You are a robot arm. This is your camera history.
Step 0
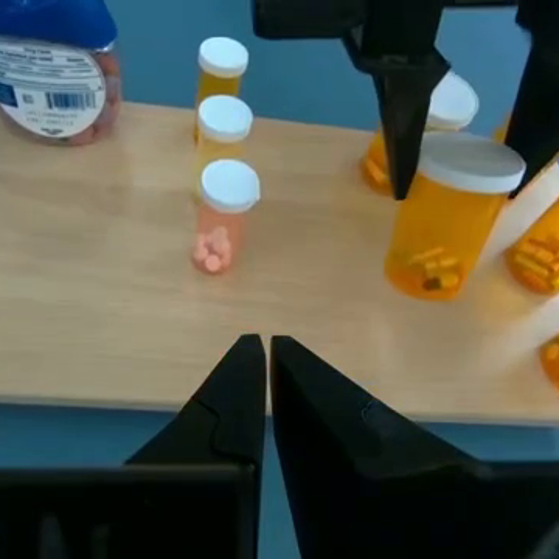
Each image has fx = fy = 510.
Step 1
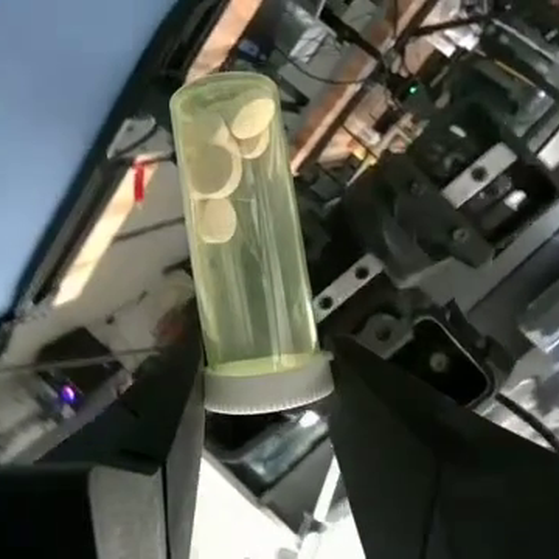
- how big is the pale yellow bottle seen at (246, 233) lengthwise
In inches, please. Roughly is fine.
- approximately 3 in
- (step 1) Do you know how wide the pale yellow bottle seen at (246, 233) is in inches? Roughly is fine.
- approximately 1 in
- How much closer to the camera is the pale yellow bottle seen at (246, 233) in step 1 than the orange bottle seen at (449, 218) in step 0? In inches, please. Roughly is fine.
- 4 in
